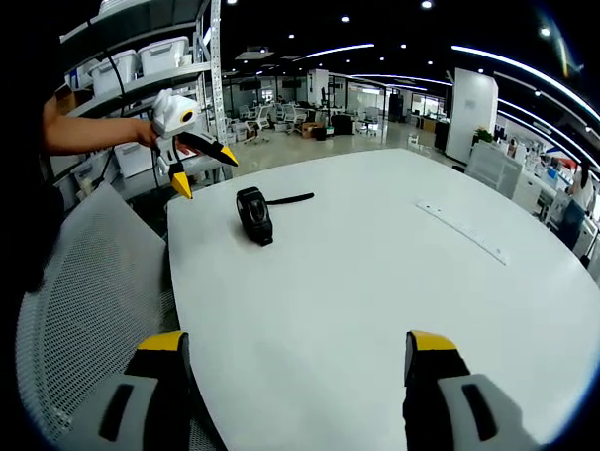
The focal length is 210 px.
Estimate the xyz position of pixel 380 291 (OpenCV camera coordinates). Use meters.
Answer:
(0.120, 0.097, 0.285)

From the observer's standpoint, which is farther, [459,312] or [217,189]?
[217,189]

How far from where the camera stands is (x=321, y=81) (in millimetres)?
5120

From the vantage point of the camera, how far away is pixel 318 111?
15.389 ft

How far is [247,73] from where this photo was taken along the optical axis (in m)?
4.90

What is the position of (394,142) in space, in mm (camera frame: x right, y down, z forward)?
(2243, -2005, 4388)

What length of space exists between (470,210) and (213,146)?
70.5cm

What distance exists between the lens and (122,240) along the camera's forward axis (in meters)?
0.25

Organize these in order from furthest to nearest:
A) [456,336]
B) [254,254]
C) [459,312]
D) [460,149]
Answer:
[460,149], [254,254], [459,312], [456,336]

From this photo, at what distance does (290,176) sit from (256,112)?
5088 mm

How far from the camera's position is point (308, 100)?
5.39 m

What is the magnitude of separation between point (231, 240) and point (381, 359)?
0.33 m

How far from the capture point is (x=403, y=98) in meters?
5.20

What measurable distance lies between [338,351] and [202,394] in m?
0.17

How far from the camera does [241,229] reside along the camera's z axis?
424mm

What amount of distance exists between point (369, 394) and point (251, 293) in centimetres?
20.9

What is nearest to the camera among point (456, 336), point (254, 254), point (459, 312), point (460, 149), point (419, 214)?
point (456, 336)

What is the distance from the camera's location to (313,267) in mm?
332

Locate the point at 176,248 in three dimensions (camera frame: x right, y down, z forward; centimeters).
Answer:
(-25.2, 4.4, 37.7)

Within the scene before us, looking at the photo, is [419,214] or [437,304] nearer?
[437,304]

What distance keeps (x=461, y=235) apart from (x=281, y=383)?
1.575ft

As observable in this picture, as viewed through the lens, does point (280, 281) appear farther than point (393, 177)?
No

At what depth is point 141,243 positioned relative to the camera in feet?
1.01
